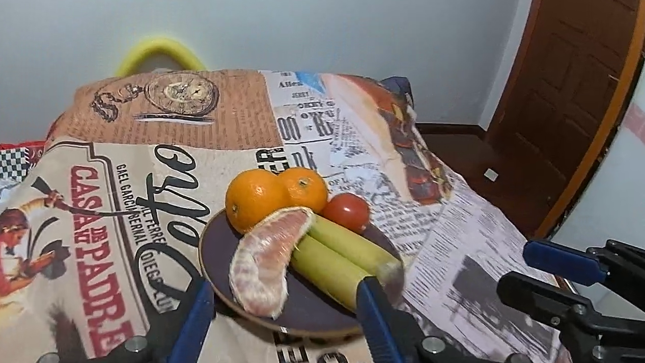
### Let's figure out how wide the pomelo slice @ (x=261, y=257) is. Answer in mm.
41mm

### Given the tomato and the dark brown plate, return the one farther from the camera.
the tomato

